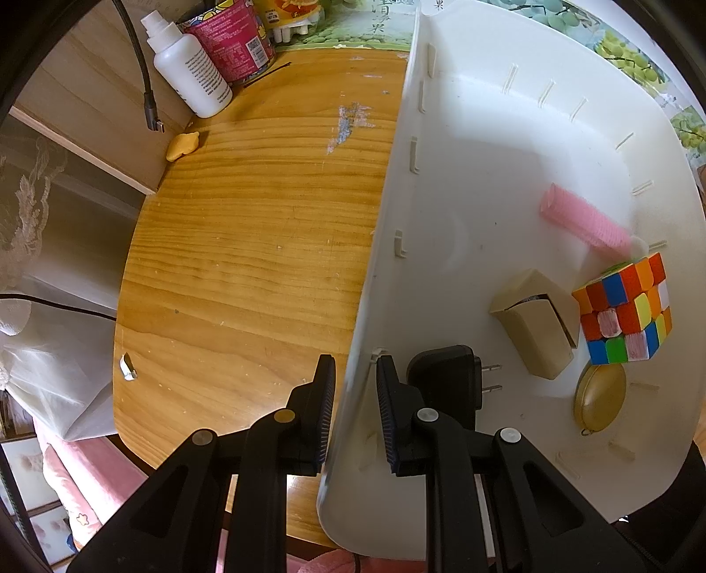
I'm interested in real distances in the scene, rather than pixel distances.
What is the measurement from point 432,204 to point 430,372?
10.0 cm

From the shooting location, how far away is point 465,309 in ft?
0.488

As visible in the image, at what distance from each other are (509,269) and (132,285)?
0.296 metres

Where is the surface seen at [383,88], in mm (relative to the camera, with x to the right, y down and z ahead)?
(25, -170, 176)

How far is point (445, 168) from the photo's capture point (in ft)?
0.524

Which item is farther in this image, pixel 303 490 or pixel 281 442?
pixel 303 490

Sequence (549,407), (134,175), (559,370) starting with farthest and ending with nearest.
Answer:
(134,175), (549,407), (559,370)

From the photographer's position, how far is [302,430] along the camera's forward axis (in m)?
0.074

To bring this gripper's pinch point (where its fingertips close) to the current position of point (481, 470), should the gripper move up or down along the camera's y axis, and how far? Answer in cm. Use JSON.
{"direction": "down", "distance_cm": 1.9}

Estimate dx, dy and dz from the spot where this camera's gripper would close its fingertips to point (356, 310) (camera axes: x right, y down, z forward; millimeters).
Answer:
(2, -25, 29)

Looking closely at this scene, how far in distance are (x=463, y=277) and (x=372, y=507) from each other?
6.26 inches

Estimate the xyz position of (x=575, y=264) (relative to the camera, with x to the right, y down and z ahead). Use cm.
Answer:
(15.6, -2.1, 14.2)

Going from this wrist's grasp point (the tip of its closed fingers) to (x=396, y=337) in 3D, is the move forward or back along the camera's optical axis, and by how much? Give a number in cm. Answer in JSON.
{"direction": "forward", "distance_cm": 2.1}

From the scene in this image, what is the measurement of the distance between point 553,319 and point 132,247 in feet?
1.071

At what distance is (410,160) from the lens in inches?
6.24

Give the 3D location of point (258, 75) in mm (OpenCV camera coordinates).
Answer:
(-94, -218, 192)

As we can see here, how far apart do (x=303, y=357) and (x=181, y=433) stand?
0.129 metres

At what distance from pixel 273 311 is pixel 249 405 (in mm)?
66

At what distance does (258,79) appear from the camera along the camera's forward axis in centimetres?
19.3

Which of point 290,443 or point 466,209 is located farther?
point 466,209

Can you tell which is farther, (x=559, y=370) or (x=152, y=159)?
(x=152, y=159)

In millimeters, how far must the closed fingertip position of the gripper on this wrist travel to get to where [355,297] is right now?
44

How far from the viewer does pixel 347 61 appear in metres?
0.184

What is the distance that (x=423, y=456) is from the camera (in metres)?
0.065

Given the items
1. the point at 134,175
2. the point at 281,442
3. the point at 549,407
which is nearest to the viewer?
the point at 281,442

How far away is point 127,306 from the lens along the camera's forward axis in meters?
0.181

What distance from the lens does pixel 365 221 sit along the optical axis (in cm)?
16.5
